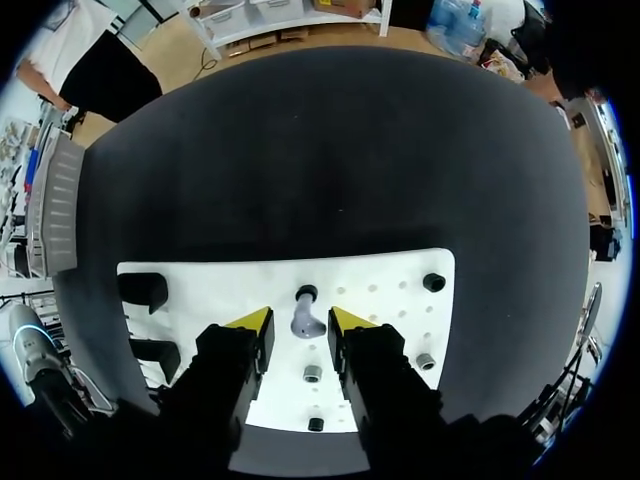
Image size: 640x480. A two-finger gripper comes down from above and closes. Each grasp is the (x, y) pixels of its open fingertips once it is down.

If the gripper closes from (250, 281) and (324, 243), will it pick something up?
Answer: No

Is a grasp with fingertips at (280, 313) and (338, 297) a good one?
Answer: Yes

